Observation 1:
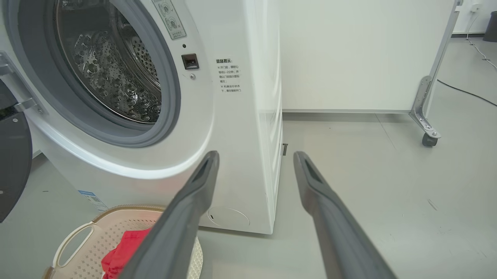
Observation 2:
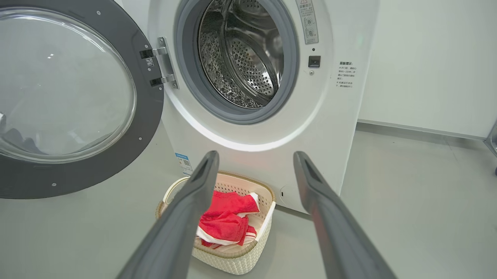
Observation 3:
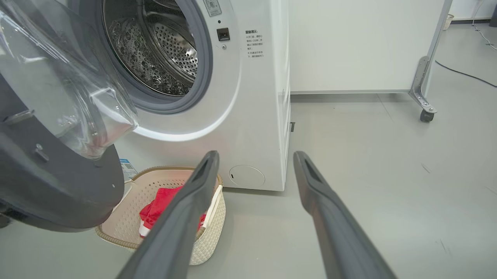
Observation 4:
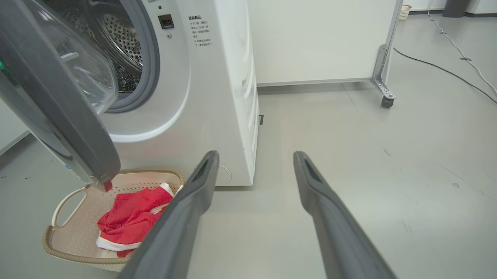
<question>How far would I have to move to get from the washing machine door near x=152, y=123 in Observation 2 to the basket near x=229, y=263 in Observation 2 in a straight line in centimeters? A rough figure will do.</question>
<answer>41</answer>
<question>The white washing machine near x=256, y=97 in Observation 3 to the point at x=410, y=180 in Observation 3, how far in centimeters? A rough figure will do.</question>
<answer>57</answer>
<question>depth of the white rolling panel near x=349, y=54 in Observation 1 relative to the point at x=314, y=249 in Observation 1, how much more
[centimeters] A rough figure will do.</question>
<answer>25</answer>
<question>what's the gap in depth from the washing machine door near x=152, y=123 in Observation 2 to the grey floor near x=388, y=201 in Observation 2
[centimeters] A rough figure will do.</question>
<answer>12</answer>
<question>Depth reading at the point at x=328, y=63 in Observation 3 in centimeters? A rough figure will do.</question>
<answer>89</answer>
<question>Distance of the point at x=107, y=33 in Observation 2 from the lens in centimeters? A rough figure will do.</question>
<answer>39</answer>
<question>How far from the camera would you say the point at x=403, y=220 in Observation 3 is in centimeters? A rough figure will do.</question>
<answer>50</answer>
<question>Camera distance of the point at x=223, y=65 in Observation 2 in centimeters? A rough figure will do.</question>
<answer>83</answer>
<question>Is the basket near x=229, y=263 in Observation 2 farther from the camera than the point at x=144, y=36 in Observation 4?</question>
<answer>yes</answer>
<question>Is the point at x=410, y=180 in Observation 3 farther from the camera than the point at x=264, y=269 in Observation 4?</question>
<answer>yes</answer>
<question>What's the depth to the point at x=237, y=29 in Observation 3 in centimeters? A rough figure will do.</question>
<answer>34</answer>
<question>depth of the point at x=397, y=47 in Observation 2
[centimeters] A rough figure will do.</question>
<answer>74</answer>
